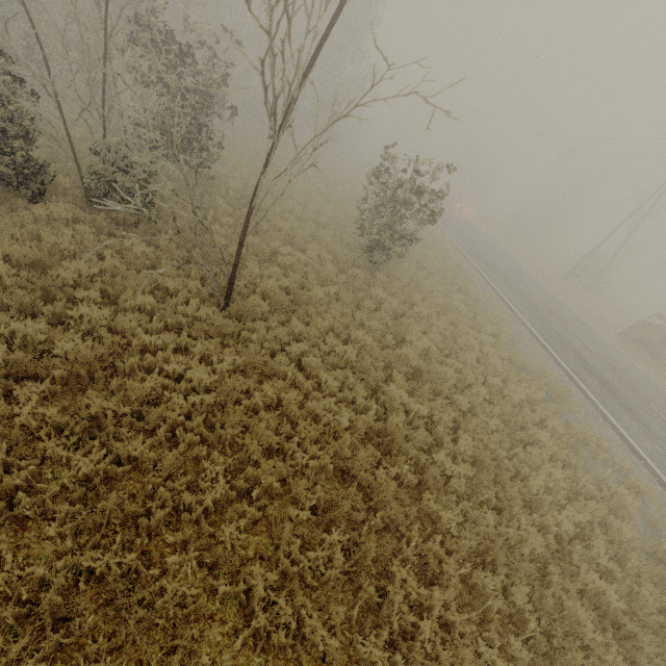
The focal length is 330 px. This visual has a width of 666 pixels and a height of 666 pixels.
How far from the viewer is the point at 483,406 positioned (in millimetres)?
9484

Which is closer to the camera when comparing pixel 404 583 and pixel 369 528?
pixel 404 583

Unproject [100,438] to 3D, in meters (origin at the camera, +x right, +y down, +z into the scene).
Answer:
(-3.64, 1.66, 5.22)

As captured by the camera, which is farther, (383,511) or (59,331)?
(59,331)

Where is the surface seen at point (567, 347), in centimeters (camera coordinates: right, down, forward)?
(1120, 67, 1589)

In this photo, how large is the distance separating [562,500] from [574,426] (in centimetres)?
363

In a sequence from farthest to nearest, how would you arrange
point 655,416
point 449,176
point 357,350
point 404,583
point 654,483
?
point 449,176 → point 655,416 → point 654,483 → point 357,350 → point 404,583

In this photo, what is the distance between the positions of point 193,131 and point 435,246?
14.7 m

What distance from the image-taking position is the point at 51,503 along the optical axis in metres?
4.17

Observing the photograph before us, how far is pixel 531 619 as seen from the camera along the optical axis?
532cm

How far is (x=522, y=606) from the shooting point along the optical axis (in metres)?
5.45

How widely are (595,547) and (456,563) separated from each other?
3.59 meters

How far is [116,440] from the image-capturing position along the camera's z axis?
5266 mm

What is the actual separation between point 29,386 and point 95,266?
337 centimetres

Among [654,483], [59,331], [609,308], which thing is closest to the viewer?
[59,331]

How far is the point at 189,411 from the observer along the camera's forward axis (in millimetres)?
6117

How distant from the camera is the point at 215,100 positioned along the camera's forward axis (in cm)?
1248

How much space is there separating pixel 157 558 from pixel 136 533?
45cm

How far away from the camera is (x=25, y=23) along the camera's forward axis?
696 inches

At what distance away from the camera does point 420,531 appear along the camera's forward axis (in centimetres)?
612

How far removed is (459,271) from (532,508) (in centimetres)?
1385

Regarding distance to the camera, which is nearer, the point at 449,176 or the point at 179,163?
the point at 179,163
